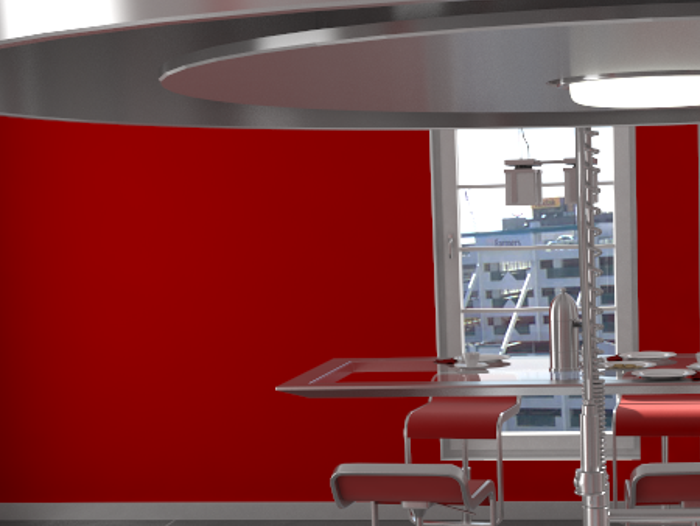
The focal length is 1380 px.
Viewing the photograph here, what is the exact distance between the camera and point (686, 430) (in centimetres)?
531

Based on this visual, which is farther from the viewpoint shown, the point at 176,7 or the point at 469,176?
the point at 469,176

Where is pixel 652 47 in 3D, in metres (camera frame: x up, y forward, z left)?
(0.08, 0.48, -0.11)

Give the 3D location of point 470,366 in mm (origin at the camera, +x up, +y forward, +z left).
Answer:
(-367, 4890, -427)

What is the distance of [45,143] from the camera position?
23.8 ft

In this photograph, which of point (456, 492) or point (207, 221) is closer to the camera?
point (456, 492)

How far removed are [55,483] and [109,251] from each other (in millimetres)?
1250

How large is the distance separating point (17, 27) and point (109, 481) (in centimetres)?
708

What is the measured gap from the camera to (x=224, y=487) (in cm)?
714

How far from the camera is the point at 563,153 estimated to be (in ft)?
22.3

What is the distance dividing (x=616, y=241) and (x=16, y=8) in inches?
255

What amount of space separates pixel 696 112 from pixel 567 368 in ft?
12.7

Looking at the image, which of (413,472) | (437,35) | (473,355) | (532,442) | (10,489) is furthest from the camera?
(10,489)

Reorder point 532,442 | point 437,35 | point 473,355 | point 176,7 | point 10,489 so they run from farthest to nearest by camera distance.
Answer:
1. point 10,489
2. point 532,442
3. point 473,355
4. point 437,35
5. point 176,7

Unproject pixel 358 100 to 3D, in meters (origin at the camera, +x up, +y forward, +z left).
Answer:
(0.08, 0.72, -0.01)

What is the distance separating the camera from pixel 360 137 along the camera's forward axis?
6.89 metres

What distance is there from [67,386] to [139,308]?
1.86 feet

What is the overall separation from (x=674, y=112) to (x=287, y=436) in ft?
20.4

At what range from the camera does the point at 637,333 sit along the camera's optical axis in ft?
22.1

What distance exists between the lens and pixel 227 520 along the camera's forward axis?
7.12m

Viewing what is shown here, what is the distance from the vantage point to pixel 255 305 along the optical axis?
7.05 meters

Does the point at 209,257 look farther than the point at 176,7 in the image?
Yes

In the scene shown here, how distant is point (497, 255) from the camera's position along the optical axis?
6.89 metres
